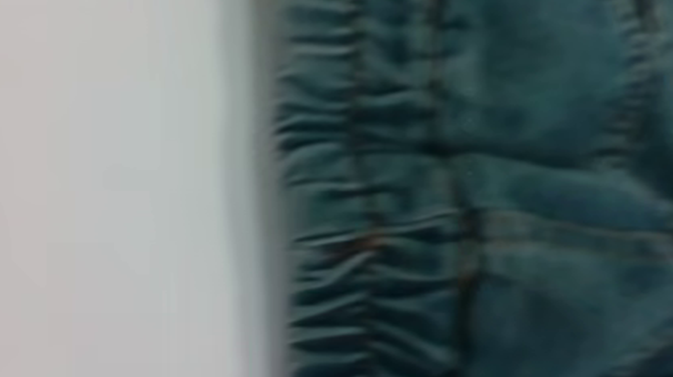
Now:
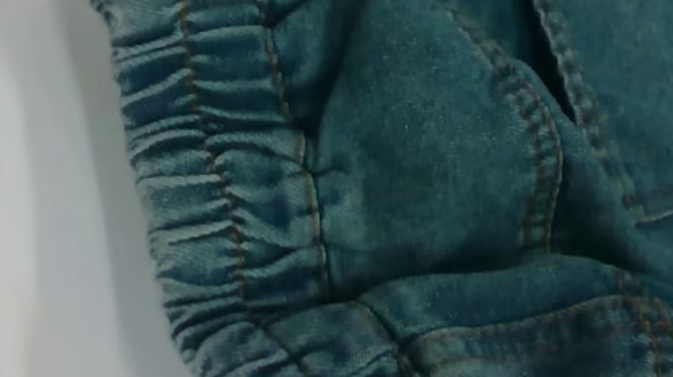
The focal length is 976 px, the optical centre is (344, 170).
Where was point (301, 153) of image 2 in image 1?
[429, 4]
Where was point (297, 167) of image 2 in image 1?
[423, 16]
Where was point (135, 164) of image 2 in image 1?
out of view
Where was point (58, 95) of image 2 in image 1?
out of view
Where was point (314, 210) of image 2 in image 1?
[433, 57]
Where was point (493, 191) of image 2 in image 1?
[590, 79]
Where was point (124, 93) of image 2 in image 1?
out of view
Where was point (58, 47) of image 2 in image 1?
out of view
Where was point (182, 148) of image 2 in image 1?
out of view
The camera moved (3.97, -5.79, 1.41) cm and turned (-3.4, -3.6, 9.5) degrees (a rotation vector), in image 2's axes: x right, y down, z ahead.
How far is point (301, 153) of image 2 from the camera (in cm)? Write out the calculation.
Match in image 1: (429, 4)
Lens distortion: small
With the camera's turn undone = (429, 4) rotated by (3.4, 3.6, -9.5) degrees = (458, -75)
Shift in y = -75 − 153 = -228 px
Pixels from centre = -75 − 170 = -245 px
Depth = (focal length × move down − pixels from centre × move ahead) ÷ shift = (976 × (-5.79) − (-245) × 1.41) ÷ (-228) = (-5651.04 − (-345.45)) ÷ (-228) = -5305.59 ÷ (-228) = 23.3 cm
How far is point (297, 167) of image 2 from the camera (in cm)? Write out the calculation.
Match in image 1: (423, 16)
Lens distortion: small
With the camera's turn undone = (423, 16) rotated by (3.4, 3.6, -9.5) degrees = (454, -61)
Shift in y = -61 − 167 = -228 px
Pixels from centre = -61 − 170 = -231 px
Depth = (focal length × move down − pixels from centre × move ahead) ÷ shift = (976 × (-5.79) − (-231) × 1.41) ÷ (-228) = (-5651.04 − (-325.71)) ÷ (-228) = -5325.33 ÷ (-228) = 23.4 cm
